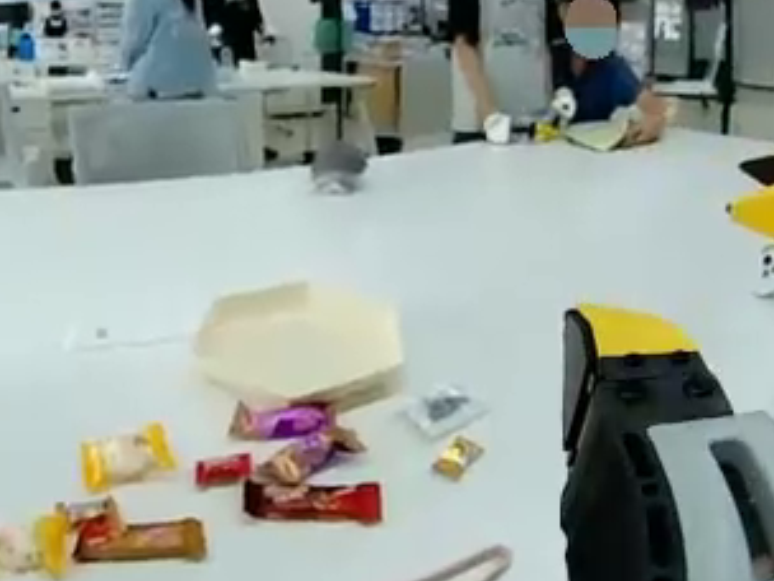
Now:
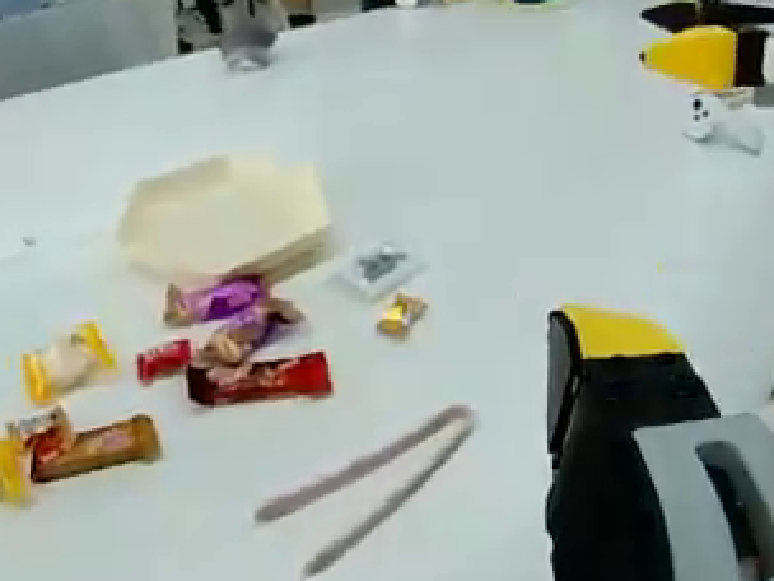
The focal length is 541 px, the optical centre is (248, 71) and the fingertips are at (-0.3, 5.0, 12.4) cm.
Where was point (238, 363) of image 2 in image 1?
[295, 483]
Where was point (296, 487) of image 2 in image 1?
out of view
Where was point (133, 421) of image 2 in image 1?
[184, 522]
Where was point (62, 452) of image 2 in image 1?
[109, 539]
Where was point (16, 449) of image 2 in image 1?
[63, 528]
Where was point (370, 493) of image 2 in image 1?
out of view
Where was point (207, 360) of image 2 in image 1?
[265, 476]
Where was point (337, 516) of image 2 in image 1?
out of view
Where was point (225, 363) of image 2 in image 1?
[283, 482]
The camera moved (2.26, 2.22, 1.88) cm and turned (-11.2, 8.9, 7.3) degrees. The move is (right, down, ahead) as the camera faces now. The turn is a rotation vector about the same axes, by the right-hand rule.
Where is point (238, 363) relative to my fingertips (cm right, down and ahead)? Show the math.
Same point in image 1: (295, 483)
Lens distortion: too large to triangulate
Estimated depth ~ 32.8 cm
Right of the camera ~ -0.7 cm
Down from the camera ~ 19.7 cm
From the fingertips = (right, down, depth) - fingertips = (-0.7, 19.7, 32.8) - (-0.3, 5.0, 12.4) = (-0.4, 14.7, 20.4) cm
Between the fingers? no
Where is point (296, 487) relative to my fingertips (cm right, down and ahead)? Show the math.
Same point in image 1: out of view, so can't triangulate
Estimated depth ~ 23.8 cm
Right of the camera ~ 2.7 cm
Down from the camera ~ 23.5 cm
From the fingertips = (right, down, depth) - fingertips = (2.7, 23.5, 23.8) - (-0.3, 5.0, 12.4) = (3.0, 18.5, 11.4) cm
Between the fingers? no
